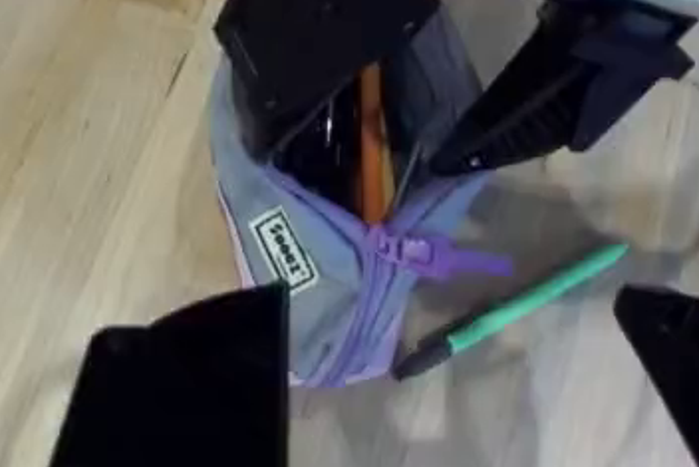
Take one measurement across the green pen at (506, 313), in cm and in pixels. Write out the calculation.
True span ~ 14.2 cm
Opposite edges: (394, 371), (628, 251)
Span in the image = sqrt((628 - 394)**2 + (371 - 251)**2) = 263 px
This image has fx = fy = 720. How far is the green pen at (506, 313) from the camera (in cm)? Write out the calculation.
Distance from the camera = focal length * true span / span in the image = 720 * 14.2 / 263 = 38.9 cm
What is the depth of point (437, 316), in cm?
37.9
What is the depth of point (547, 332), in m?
0.381
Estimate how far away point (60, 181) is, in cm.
38.5
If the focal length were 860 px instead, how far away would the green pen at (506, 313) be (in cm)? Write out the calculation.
Distance from the camera = focal length * true span / span in the image = 860 * 14.2 / 263 = 46.4 cm
